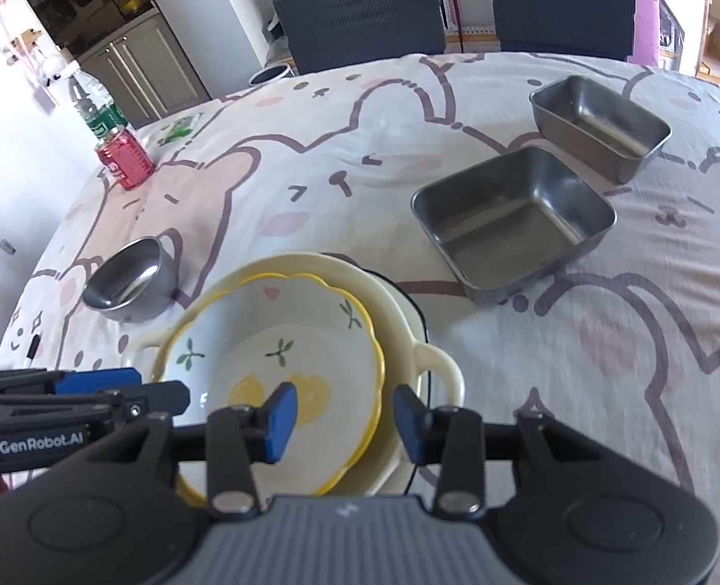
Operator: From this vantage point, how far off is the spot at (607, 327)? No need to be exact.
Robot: The spot at (607, 327) sits about 9 in away.
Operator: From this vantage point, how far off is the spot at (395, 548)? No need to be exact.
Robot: The spot at (395, 548) sits about 2 in away.
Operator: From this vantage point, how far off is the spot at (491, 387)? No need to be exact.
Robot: The spot at (491, 387) sits about 9 in away.
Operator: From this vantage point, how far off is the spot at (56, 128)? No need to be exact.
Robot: The spot at (56, 128) sits about 32 in away.
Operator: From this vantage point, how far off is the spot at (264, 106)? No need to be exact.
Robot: The spot at (264, 106) sits about 21 in away.
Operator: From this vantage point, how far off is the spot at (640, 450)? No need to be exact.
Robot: The spot at (640, 450) sits about 7 in away.
